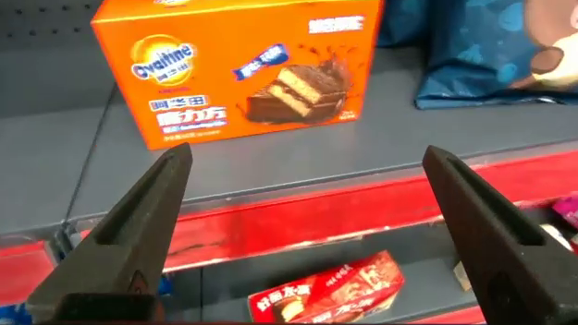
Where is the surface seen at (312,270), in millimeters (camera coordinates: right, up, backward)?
(47, -223, -620)

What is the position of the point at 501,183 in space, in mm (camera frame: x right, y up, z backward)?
(179, -18, -253)

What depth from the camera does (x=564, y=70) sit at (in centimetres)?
26.6

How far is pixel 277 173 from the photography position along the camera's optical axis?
232 millimetres

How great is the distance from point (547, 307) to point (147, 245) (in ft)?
0.315

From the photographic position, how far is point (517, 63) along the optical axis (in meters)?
0.263

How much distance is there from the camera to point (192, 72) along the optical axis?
213mm

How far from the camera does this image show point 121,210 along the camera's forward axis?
0.083 meters

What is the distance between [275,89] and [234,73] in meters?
0.034

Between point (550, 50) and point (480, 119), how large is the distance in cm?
7.6

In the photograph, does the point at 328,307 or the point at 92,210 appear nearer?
the point at 92,210

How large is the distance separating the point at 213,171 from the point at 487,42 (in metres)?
0.260

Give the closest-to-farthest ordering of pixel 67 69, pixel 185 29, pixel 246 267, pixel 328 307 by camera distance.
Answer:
pixel 185 29 < pixel 67 69 < pixel 328 307 < pixel 246 267

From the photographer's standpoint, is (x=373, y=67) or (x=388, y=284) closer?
(x=373, y=67)

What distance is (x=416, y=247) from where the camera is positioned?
0.646m

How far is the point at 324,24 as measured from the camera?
8.23 inches

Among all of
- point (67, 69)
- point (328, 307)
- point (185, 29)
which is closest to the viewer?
point (185, 29)

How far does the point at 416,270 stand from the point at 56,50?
67.9cm

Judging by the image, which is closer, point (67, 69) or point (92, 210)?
point (92, 210)

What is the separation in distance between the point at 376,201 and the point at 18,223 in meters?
0.255

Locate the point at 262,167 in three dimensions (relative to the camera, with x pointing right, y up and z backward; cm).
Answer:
(-2.1, -0.4, -23.6)

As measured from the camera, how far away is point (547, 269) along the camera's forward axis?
2.75 inches

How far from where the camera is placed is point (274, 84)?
0.233m
